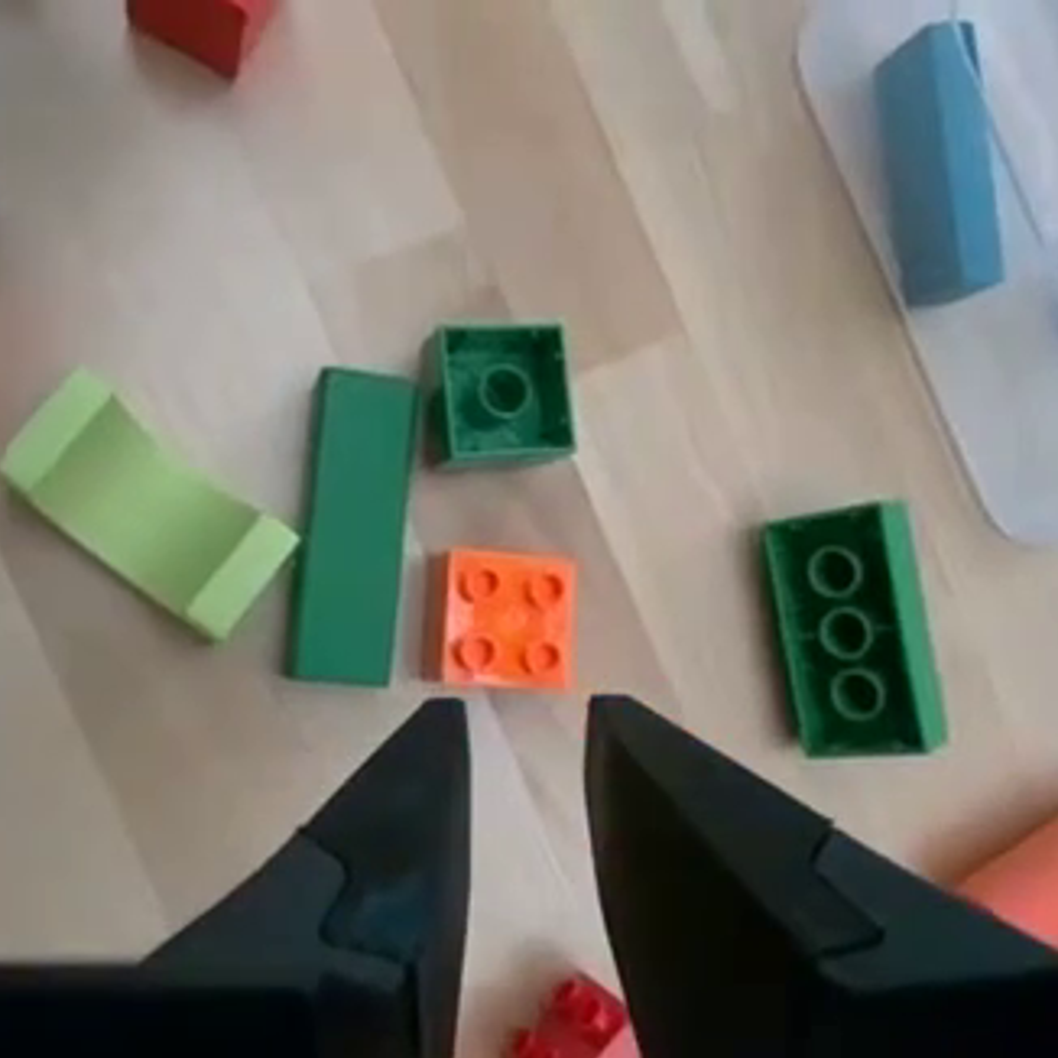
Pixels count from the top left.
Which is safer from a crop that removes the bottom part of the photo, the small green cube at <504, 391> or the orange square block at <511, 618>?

the small green cube

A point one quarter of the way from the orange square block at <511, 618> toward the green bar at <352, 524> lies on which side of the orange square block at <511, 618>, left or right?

left

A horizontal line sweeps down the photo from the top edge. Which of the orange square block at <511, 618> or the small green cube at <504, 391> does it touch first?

the small green cube

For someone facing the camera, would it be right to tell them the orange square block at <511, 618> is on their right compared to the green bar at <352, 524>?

no

